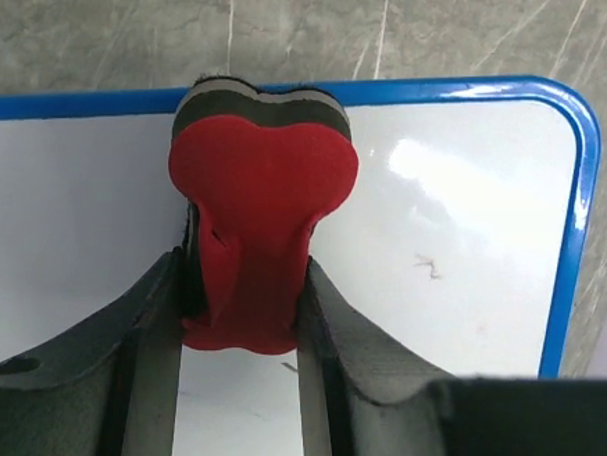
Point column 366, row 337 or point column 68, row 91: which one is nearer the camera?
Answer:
Point column 366, row 337.
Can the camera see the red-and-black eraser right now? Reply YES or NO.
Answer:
YES.
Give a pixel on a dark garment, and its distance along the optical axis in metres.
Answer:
Can't see any dark garment.
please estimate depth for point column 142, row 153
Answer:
About 0.133 m.
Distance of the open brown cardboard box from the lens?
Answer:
No open brown cardboard box in this image.
